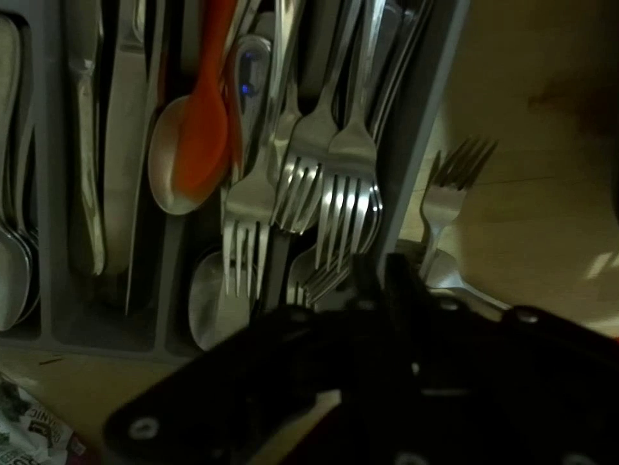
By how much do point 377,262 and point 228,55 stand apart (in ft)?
0.452

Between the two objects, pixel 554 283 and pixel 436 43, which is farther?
pixel 554 283

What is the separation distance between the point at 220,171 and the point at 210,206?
1.23 inches

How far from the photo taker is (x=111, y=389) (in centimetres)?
34.4

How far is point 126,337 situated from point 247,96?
162 millimetres

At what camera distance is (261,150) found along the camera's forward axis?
254 mm

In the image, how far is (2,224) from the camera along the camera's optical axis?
25.7 centimetres

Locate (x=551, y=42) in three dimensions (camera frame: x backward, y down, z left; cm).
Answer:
(-27.4, -10.7, -13.6)

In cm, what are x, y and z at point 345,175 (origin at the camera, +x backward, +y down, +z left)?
(-25.9, -3.1, -1.9)

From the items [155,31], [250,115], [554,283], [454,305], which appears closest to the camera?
[454,305]

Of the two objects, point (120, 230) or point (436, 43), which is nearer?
point (436, 43)

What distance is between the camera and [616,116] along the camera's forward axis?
0.296m

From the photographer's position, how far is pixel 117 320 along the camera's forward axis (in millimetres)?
291

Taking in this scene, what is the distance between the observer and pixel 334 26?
0.750 feet

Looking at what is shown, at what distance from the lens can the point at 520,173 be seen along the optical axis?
1.003ft

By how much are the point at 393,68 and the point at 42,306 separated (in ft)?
0.767

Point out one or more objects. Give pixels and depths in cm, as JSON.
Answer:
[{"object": "grey cutlery tray", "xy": [45, 194], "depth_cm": 23.5}, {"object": "orange spoon", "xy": [204, 144], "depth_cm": 24.1}]

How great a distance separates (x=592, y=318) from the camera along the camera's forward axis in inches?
14.18
